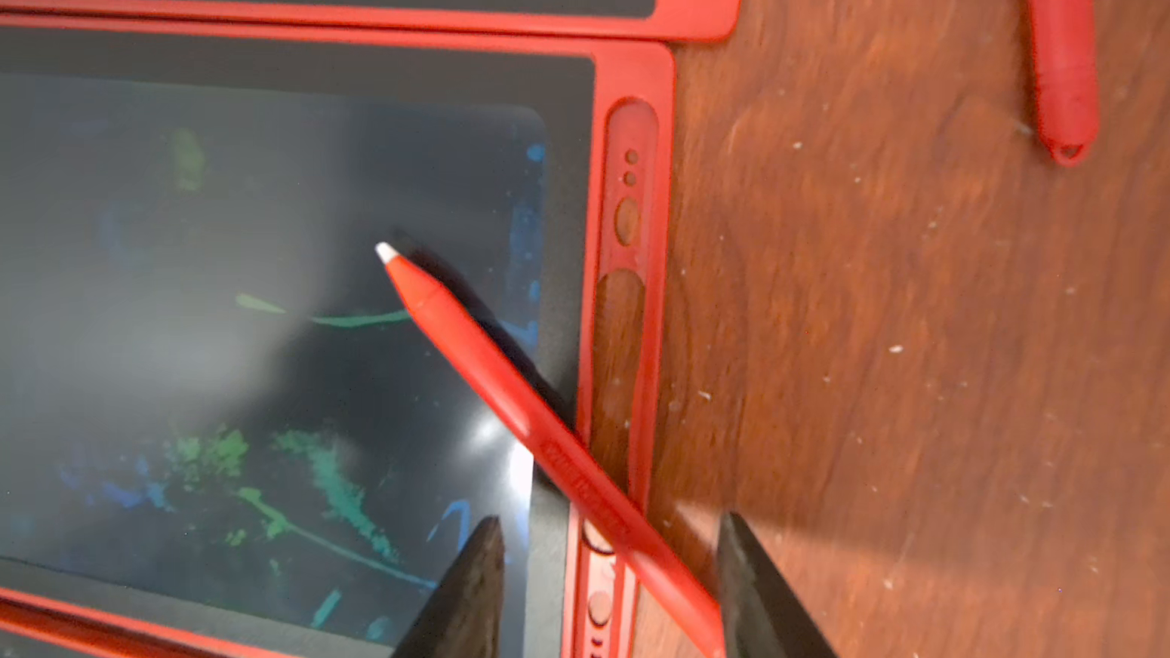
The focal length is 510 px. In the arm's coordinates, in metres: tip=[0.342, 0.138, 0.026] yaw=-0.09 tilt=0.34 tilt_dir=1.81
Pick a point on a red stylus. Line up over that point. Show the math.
Red stylus: at (1064, 139)
Spot straight below the gripper: (626, 522)
Offset right in the picture ≈ 0.073 m
Offset up in the picture ≈ 0.071 m
Picture right, in the arm's axes = (cos(yaw), sin(yaw)) = (cos(-0.09), sin(-0.09)) = (0.996, -0.090)
Picture up, in the arm's axes = (-sin(yaw), cos(yaw)) = (0.090, 0.996)
Move = offset right × picture right + offset up × picture up = 0.073 × (0.996, -0.090) + 0.071 × (0.090, 0.996) = (0.079, 0.064) m
New position = tip + move = (0.342, 0.138) + (0.079, 0.064) = (0.421, 0.202) m
Length of the move = √(0.079² + 0.064²) = 0.102 m
Lined up before moving (within 0.02 m)? 0.102 ≥ 0.02, so no
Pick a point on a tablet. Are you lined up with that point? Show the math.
Tablet: at (213, 462)
Spot straight below the gripper: (626, 522)
Offset right in the picture ≈ -0.101 m
Offset up in the picture ≈ 0.002 m
Picture right, in the arm's axes = (cos(yaw), sin(yaw)) = (cos(-0.09), sin(-0.09)) = (0.996, -0.090)
Picture up, in the arm's axes = (-sin(yaw), cos(yaw)) = (0.090, 0.996)
Move = offset right × picture right + offset up × picture up = -0.101 × (0.996, -0.090) + 0.002 × (0.090, 0.996) = (-0.100, 0.011) m
New position = tip + move = (0.342, 0.138) + (-0.100, 0.011) = (0.242, 0.149) m
Length of the move = √((-0.100)² + 0.011²) = 0.101 m
Lined up (within 0.02 m)? 0.101 ≥ 0.02, so no
